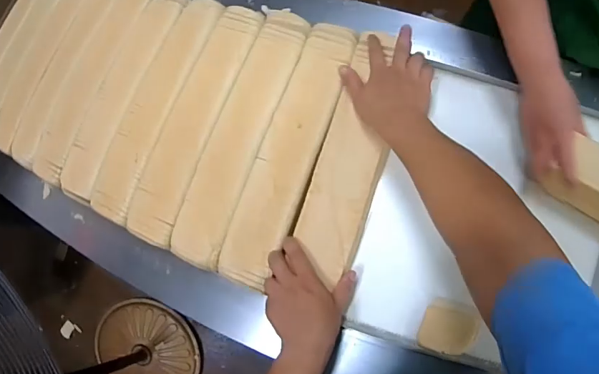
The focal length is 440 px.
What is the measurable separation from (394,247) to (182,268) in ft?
1.001

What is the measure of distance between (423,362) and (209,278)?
317mm

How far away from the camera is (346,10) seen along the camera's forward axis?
2.154ft

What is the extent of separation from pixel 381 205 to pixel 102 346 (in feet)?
4.537

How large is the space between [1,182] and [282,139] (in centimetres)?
58.8

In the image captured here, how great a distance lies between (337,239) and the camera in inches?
21.40

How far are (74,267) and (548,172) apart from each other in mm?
1785

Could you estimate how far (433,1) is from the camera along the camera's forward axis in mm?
1632

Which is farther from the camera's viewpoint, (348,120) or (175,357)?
(175,357)

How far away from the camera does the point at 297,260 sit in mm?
536

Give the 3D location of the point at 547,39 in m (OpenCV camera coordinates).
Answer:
(0.294, -0.164, 0.437)

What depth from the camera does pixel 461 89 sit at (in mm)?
599

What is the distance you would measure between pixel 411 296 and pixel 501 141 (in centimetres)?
24.9

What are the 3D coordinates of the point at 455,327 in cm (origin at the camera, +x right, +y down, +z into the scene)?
(20.5, 19.5, 54.4)

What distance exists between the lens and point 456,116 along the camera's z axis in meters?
0.596

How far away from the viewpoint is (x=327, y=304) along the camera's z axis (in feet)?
1.625

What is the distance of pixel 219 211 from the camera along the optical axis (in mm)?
585

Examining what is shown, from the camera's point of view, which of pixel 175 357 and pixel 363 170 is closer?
pixel 363 170

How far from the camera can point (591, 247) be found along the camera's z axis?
53.6 centimetres

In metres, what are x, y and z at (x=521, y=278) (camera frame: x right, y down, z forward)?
(0.169, 0.076, 0.305)
